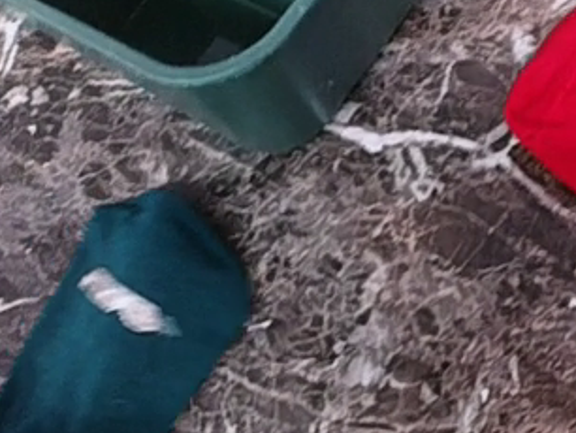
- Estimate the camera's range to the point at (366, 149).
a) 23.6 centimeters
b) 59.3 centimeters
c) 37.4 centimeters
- a
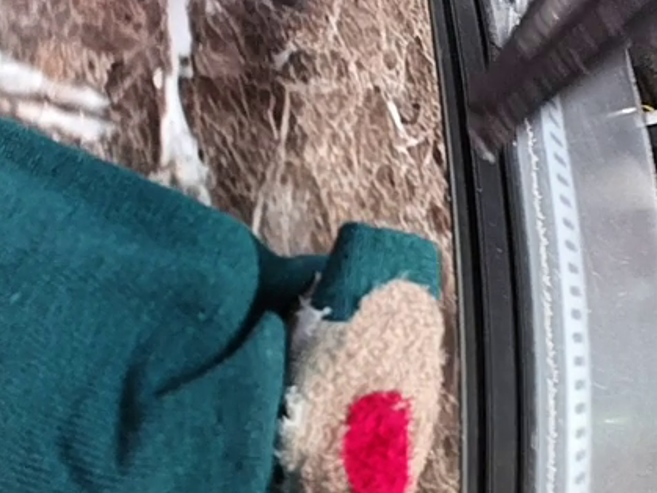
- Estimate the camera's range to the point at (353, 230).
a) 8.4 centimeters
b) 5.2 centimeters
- a
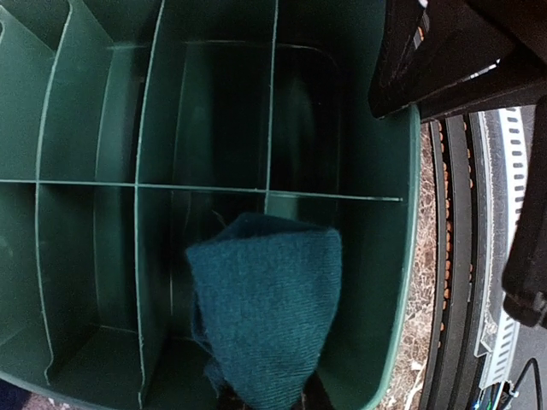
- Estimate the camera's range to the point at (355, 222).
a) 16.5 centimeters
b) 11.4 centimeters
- a
